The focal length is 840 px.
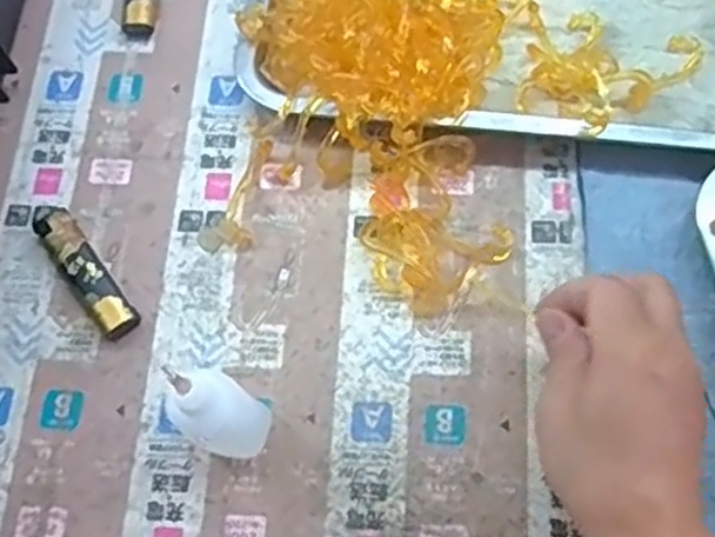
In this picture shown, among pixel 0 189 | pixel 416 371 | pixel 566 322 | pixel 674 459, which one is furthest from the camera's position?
pixel 0 189

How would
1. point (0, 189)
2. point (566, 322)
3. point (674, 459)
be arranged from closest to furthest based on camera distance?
point (674, 459) → point (566, 322) → point (0, 189)

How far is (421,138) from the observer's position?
0.452 m

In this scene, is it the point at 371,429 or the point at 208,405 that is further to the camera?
the point at 371,429

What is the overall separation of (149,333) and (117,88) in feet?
0.499

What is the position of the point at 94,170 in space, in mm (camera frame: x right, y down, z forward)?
(-145, -54, 477)

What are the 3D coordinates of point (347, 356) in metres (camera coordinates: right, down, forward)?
(-0.004, 0.045, 0.426)

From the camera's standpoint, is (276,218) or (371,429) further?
(276,218)

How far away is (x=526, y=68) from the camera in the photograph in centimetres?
48.0

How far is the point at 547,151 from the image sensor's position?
46.0 centimetres

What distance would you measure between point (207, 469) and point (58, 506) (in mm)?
72

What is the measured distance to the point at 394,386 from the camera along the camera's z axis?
0.419 metres

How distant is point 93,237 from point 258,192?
0.090 meters

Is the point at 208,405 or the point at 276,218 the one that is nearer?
the point at 208,405

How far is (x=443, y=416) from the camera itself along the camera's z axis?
410mm

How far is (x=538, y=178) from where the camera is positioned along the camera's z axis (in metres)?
0.456

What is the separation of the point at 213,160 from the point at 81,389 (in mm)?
141

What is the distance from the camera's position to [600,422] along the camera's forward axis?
1.077ft

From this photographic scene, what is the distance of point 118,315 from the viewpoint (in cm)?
43.2

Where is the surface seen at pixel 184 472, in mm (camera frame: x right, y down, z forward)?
(-83, 99, 410)

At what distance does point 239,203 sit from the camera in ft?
1.518

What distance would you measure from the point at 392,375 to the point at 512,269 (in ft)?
0.276

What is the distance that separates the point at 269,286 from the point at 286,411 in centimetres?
6.7
